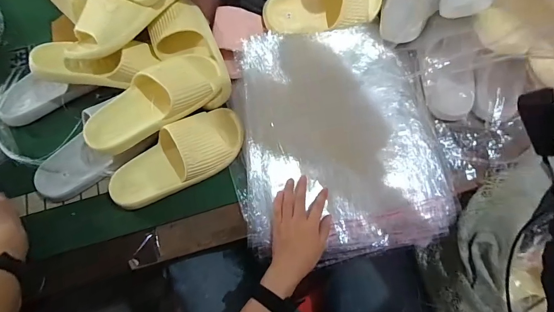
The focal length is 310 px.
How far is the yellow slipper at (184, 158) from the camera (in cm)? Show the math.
Edges: (108, 186), (242, 127)
Physical size across the view: about 25.9 cm
Size in pixels = sqrt((242 - 108)^2 + (186 - 127)^2) = 146 px
Depth = focal length * physical size / size in pixels = 310 * 25.9 / 146 = 55.0 cm
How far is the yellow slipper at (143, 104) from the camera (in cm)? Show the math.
Edges: (84, 139), (216, 64)
Physical size across the view: about 26.3 cm
Size in pixels = sqrt((216 - 84)^2 + (139 - 64)^2) = 152 px
Depth = focal length * physical size / size in pixels = 310 * 26.3 / 152 = 53.6 cm
